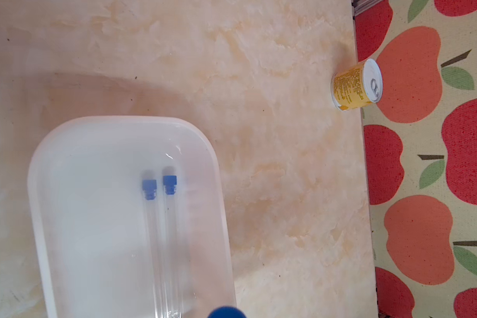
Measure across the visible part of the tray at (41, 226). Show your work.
Real size: about 16.4 cm
Edges: (41, 283), (231, 257)
Size in pixels = sqrt((231 - 41)^2 + (283 - 257)^2) = 192 px
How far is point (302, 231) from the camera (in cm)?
45.2
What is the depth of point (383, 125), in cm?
62.6
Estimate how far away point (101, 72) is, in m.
0.270
